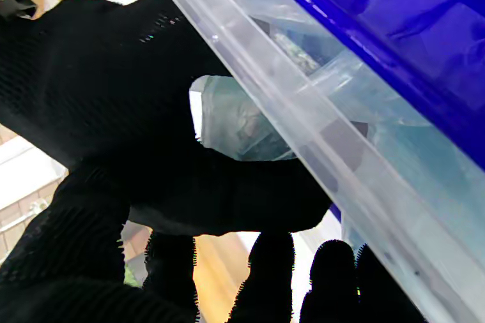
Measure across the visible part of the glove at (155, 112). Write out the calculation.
Real size ≈ 12.4 cm
Opposite edges: (32, 21), (310, 227)
Size in pixels = √((310 - 32)² + (227 - 21)²) = 346 px
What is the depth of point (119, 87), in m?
0.111
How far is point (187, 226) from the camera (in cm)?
13.0
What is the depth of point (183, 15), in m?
0.111
